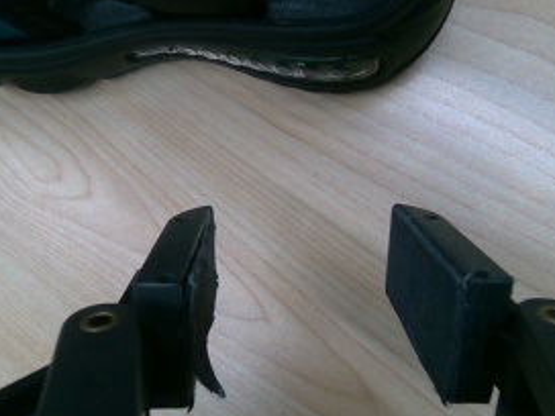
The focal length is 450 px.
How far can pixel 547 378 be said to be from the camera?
0.185 feet

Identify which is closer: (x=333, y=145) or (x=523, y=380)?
(x=523, y=380)

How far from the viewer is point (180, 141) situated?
0.154m

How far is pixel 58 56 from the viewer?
0.140 m

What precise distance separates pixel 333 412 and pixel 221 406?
3.5 centimetres

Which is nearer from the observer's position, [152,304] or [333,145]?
[152,304]

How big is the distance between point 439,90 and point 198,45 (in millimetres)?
78

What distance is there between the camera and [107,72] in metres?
0.151

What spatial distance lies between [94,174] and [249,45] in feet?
0.239

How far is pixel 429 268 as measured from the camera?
0.261 feet

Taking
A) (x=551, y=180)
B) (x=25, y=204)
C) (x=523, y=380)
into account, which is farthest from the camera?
(x=25, y=204)

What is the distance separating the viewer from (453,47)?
0.476 feet

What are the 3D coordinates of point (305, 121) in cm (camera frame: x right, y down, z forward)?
(0.9, -2.9, 14.9)

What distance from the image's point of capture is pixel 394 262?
0.098 m

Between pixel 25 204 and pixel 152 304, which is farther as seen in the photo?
pixel 25 204

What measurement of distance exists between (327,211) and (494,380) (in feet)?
0.257

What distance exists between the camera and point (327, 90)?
0.145 m

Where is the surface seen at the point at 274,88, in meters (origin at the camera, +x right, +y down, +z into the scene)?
(-0.001, -0.041, 0.152)

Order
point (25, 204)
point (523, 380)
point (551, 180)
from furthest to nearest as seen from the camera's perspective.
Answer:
point (25, 204) → point (551, 180) → point (523, 380)

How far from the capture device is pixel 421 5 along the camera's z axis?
121 mm

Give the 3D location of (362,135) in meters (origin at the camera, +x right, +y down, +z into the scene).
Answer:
(0.028, -0.024, 0.146)

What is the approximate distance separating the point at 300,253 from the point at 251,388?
0.045 metres

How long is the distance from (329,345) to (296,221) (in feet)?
0.133
